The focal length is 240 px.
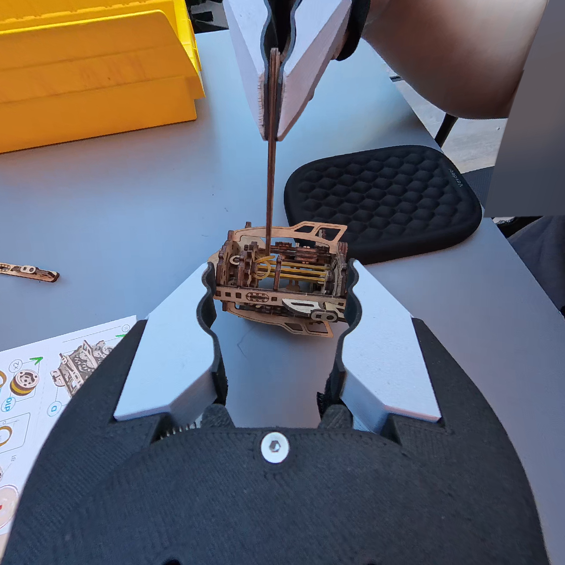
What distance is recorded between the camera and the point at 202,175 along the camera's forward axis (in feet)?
0.887

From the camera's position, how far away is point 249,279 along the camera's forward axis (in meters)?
0.146

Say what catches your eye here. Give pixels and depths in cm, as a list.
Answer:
- wooden model [281, 275]: 15.1 cm
- grey table [128, 195]: 26.0 cm

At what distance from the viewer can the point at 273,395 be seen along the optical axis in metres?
0.178

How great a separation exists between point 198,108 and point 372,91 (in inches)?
9.39

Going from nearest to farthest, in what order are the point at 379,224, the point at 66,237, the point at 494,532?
1. the point at 494,532
2. the point at 379,224
3. the point at 66,237

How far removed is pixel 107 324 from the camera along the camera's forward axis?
0.203 meters

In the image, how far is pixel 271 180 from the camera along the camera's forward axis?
137mm

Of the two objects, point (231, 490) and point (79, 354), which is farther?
point (79, 354)

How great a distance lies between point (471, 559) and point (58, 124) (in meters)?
0.436

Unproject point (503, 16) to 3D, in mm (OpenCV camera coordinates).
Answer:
(195, -234, 209)

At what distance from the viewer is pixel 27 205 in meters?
0.257

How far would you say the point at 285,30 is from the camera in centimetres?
14.2

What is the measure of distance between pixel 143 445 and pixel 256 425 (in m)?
0.134

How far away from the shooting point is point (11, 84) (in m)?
0.231

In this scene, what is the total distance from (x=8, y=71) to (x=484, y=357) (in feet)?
1.607

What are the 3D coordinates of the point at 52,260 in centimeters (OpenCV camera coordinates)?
(-22.3, -2.1, 22.9)

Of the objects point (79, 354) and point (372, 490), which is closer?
point (372, 490)
